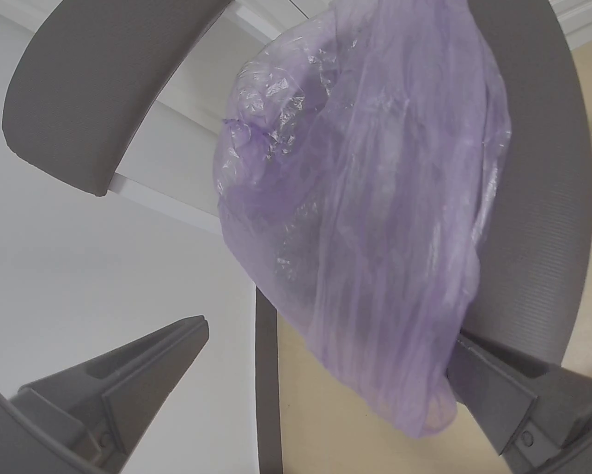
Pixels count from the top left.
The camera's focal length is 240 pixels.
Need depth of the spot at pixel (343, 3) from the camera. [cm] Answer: 18.5 centimeters
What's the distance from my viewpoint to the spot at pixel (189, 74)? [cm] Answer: 44.8 centimeters
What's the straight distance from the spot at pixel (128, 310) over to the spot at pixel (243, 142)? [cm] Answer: 55.4 centimeters
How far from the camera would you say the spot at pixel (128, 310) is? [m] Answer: 0.537 meters
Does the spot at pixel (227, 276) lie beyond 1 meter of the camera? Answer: no
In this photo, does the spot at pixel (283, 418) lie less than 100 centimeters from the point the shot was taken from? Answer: yes
